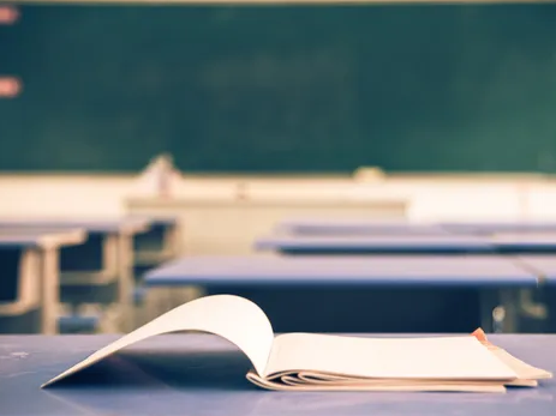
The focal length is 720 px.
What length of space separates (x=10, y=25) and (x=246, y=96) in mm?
1900

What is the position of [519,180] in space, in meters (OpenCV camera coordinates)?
(1.84, -0.21, 5.44)

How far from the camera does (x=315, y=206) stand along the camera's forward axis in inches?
199

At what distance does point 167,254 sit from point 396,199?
1.64 meters

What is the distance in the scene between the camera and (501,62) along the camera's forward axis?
17.9 feet

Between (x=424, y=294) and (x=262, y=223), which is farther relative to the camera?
(x=262, y=223)

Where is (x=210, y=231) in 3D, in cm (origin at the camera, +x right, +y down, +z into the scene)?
(-46, 16, 497)

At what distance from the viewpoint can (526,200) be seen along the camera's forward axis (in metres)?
5.46

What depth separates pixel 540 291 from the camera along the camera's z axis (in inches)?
85.9

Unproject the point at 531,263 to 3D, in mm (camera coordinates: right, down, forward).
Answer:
(617, 135, 1738)

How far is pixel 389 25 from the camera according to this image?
553 cm

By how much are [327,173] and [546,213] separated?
172 cm

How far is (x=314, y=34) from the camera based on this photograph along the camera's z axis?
5572 millimetres

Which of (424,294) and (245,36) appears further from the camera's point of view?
(245,36)

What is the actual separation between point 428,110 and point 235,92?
150 cm

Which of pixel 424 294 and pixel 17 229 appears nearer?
pixel 424 294

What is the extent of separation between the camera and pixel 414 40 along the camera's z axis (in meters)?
5.51

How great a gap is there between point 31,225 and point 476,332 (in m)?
2.93

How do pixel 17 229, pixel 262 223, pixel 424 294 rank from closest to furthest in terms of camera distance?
pixel 424 294 < pixel 17 229 < pixel 262 223

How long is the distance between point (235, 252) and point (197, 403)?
14.0 ft

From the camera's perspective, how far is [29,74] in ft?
18.7

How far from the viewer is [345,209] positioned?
4977 mm

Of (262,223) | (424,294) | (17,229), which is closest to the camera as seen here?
(424,294)
